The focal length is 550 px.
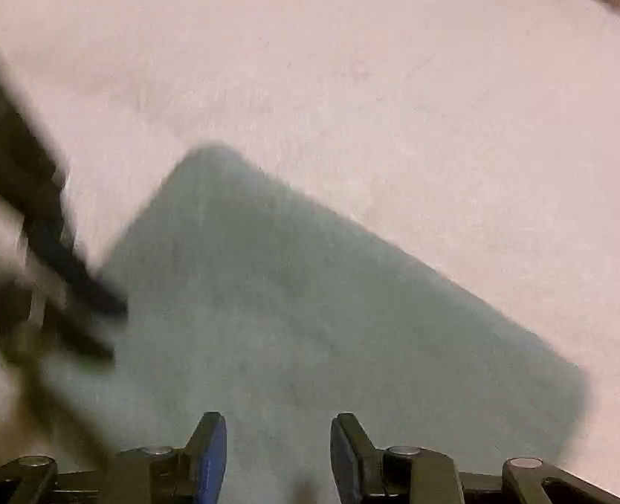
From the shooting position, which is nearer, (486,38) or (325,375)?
(325,375)

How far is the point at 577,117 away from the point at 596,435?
0.829 ft

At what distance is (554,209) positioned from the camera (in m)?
0.301

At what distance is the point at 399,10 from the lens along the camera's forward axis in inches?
17.99

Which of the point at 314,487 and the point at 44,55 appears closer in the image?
the point at 314,487

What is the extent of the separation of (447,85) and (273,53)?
125 millimetres

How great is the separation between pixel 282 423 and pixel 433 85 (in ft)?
0.892

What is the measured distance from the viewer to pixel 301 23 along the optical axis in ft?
1.381

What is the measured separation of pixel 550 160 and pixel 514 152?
1.01 inches

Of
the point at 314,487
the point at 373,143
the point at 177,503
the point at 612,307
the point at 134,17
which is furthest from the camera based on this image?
the point at 134,17

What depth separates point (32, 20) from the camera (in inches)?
16.54

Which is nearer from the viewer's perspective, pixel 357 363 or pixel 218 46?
pixel 357 363

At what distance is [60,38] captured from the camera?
398 millimetres

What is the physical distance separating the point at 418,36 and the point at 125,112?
240 mm

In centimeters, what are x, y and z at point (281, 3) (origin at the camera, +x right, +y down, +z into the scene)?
(-2.1, -21.2, 44.5)

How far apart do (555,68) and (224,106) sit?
279 millimetres

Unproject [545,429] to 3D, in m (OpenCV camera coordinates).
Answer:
(0.099, 0.071, 0.210)

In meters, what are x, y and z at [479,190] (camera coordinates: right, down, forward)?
(0.095, -0.035, 0.305)

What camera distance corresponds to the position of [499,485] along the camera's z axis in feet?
0.288

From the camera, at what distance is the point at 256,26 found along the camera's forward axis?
1.353ft

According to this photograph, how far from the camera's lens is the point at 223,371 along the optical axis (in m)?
0.215

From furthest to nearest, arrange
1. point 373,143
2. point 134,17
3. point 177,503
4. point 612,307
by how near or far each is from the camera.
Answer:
point 134,17 → point 373,143 → point 612,307 → point 177,503

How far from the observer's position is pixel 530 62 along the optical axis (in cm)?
42.2
